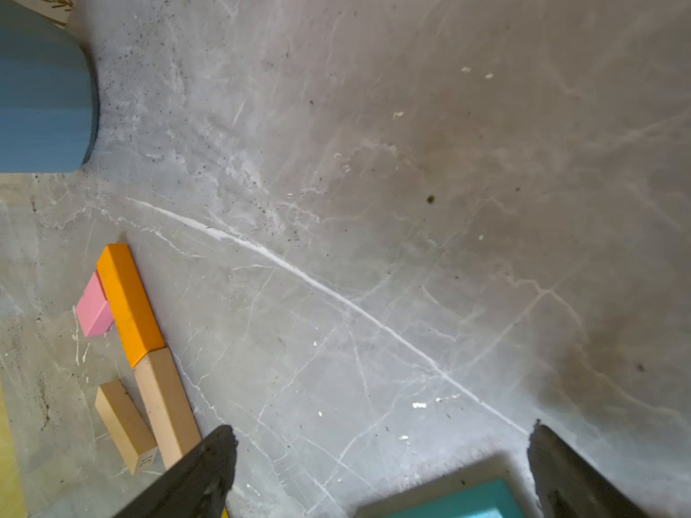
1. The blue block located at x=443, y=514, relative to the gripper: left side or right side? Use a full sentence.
In this image, the blue block located at x=443, y=514 sits on the gripper's right.
